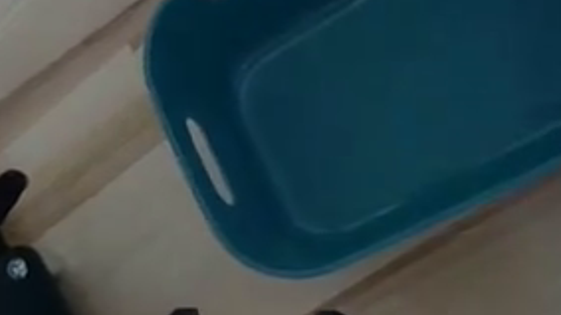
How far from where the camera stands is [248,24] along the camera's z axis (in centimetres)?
24.3

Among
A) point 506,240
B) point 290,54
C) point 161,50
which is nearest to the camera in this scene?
point 161,50

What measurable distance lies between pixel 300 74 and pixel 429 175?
0.203 ft

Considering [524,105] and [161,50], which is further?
[524,105]

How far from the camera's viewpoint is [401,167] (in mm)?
241

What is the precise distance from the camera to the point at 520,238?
0.23m

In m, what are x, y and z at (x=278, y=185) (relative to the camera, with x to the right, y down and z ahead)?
(-0.001, 0.011, 0.250)

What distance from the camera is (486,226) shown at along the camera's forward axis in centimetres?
23.6

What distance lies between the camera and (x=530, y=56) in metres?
0.24

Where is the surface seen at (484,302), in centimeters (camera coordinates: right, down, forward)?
(7.1, 5.1, 23.2)

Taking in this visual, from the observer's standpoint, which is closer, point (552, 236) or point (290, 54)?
point (552, 236)

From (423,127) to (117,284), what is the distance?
139 mm

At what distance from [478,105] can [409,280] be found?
2.61 inches

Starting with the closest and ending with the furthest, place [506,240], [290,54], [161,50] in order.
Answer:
[161,50]
[506,240]
[290,54]

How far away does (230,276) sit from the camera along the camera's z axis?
0.841 feet

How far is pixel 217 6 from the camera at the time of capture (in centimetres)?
22.6

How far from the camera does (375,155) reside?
0.802 feet

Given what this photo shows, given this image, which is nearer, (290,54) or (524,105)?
(524,105)

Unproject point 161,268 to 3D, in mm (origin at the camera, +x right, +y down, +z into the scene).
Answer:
(-50, 47, 264)

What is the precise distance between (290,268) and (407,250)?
0.07m

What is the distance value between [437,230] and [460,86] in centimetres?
5.2

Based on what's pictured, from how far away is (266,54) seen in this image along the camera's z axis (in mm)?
258

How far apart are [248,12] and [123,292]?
0.13 m
